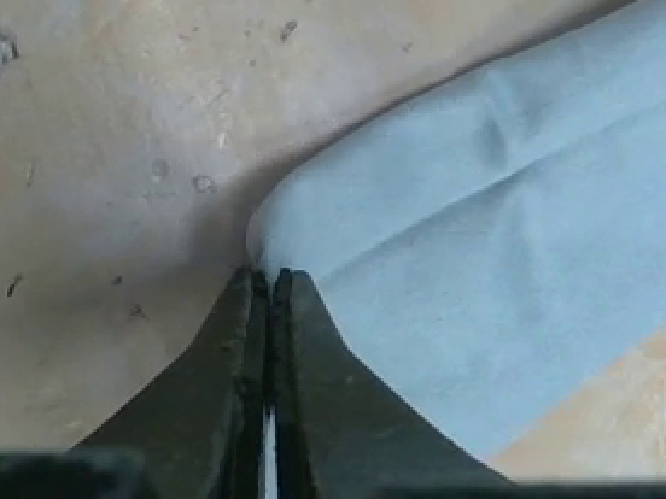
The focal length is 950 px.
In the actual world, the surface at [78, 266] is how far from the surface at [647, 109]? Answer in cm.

around 10.9 centimeters

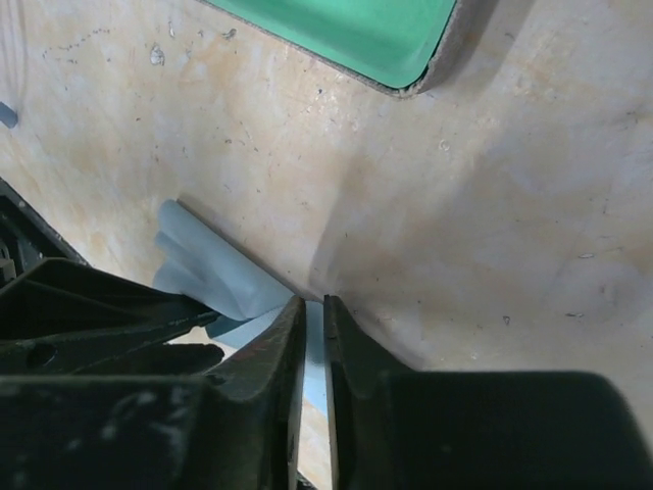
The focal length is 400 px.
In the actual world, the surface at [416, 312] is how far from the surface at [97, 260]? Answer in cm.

around 22.6 centimeters

